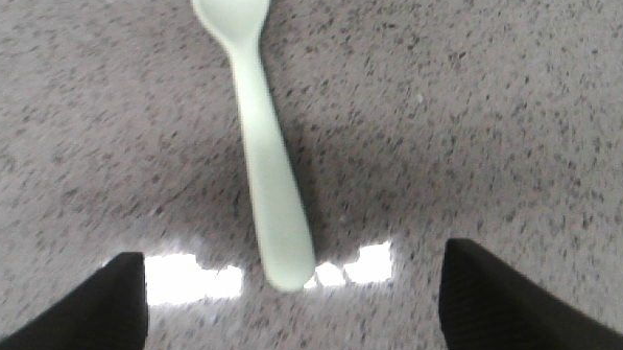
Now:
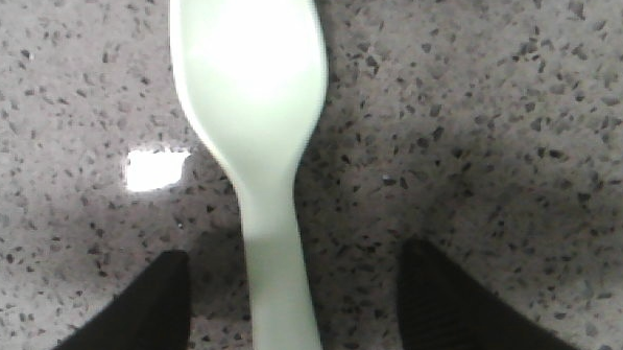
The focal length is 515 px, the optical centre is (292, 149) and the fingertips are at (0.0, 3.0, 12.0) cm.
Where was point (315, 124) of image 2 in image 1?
[268, 9]
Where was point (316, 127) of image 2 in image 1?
[268, 13]
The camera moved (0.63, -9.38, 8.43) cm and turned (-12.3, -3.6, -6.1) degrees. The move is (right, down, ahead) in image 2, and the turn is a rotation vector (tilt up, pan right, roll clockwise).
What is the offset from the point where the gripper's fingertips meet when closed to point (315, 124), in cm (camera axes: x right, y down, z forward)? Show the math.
In image 1: (268, 9)
Lens distortion: small
With the camera's turn undone = (268, 9) rotated by (12.3, 3.6, 6.1) degrees = (322, -119)
Disparity in y = -119 - 124 = -243 px
Pixels from centre = -119 - 149 = -268 px
Depth = (focal length * move down - pixels from centre * move ahead) / disparity = (515 * (-9.38) - (-268) * 8.43) / (-243) = (-4830.7 - (-2259.24)) / (-243) = -2571.46 / (-243) = 10.6 cm
Right of the camera = (x - centre x) * depth / focal length = (315 - 292) * 10.6 / 515 = 0.5 cm
Down from the camera = (y - centre y) * depth / focal length = (124 - 149) * 10.6 / 515 = -0.5 cm
From the fingertips = (right, down, depth) - fingertips = (0.5, -0.5, 10.6) - (0.0, 3.0, 12.0) = (0.5, -3.5, -1.4) cm
If I closed now, would that point be between the fingertips? no
